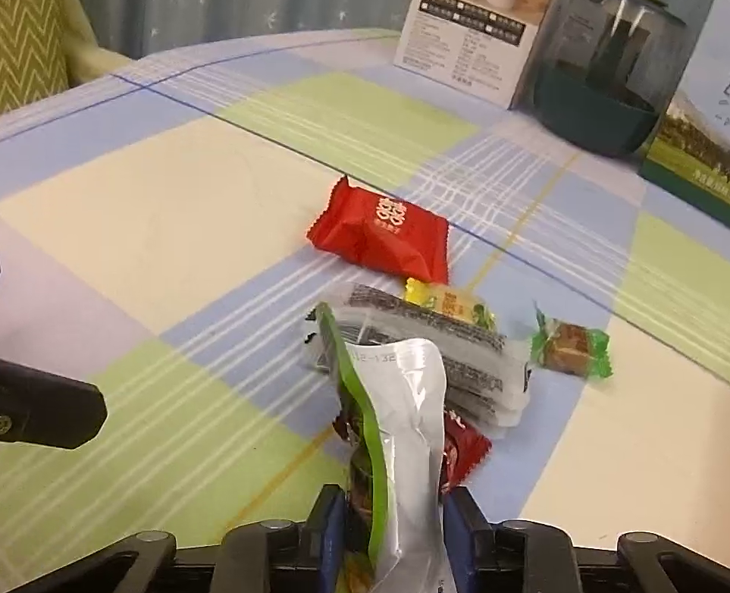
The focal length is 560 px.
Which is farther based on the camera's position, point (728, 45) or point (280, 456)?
point (728, 45)

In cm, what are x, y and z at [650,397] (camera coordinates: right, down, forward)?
(13.6, 4.6, 24.4)

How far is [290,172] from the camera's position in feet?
1.097

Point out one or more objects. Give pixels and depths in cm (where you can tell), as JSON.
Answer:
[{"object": "yellow candy", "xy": [449, 302]}, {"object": "small red candy", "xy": [463, 446]}, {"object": "clear dark-printed pack", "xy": [479, 361]}, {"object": "red packet", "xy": [381, 231], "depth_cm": 26.2}, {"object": "green-wrapped candy", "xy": [571, 346], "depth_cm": 24.0}]

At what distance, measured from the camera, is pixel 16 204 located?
26.4 cm

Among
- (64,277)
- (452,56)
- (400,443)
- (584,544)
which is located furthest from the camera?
(452,56)

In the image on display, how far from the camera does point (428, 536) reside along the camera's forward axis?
0.396 ft

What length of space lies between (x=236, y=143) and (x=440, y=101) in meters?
0.225

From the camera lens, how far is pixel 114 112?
366 mm

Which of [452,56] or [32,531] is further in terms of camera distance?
[452,56]

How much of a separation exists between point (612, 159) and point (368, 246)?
13.98 inches

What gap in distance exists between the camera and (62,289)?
0.729 feet

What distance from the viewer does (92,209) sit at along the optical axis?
270 mm

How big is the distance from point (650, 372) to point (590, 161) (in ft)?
0.932

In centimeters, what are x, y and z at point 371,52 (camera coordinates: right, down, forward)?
(0.4, -27.4, 59.6)

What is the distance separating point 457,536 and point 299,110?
0.372 meters

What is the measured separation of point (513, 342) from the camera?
0.750ft

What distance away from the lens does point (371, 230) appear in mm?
261
